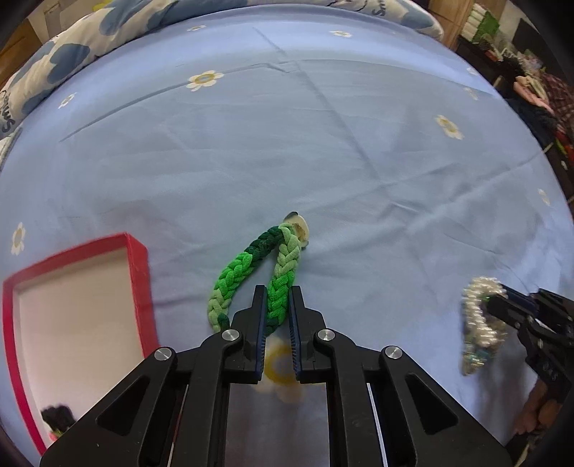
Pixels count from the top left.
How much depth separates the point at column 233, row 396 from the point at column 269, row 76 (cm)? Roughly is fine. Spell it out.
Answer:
eleven centimetres
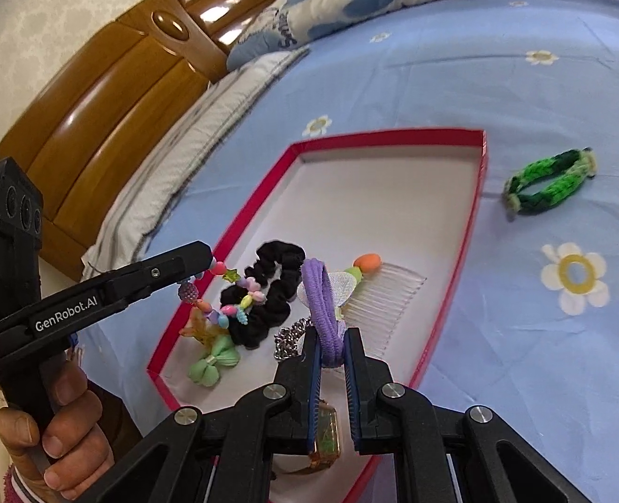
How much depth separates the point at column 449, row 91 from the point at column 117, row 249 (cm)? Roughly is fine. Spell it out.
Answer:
twenty-two centimetres
